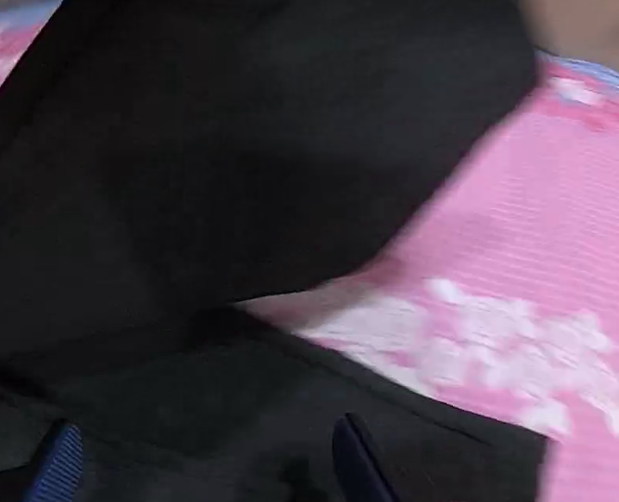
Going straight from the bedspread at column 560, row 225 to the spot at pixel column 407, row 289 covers 10.1 cm.
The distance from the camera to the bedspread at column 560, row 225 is 22.3 cm.
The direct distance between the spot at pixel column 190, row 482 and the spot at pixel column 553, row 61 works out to 41.3 cm.
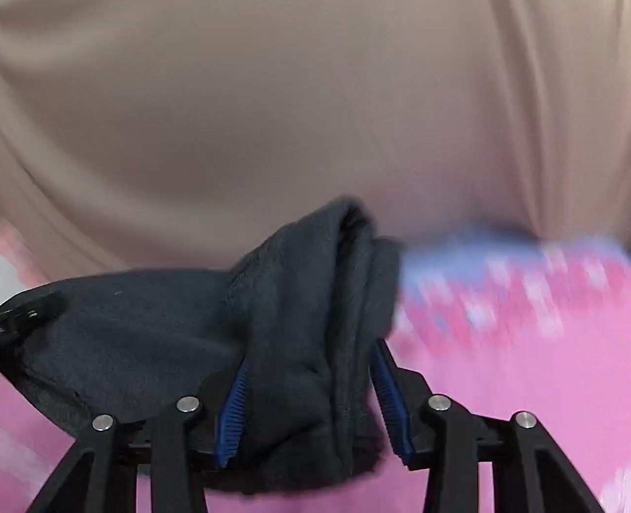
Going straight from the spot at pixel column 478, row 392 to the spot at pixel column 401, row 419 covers 22.1 cm.
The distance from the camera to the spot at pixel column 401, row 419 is 7.0 cm.
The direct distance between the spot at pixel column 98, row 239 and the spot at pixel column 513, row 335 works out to 63.6 cm.
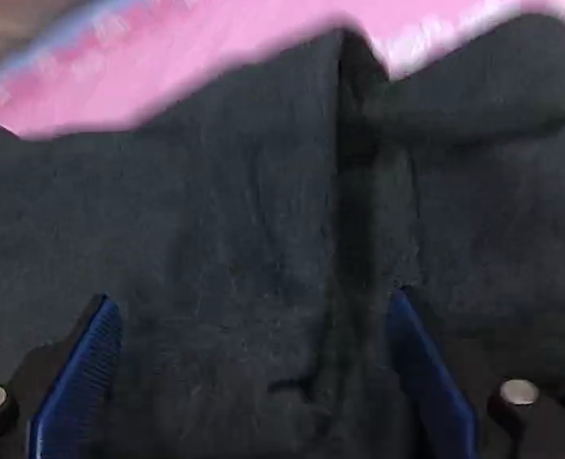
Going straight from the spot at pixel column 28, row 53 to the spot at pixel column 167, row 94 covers 41.7 cm.
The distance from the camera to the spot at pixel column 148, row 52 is 36.3 cm.
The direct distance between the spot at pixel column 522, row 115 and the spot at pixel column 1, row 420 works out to 15.5 cm.
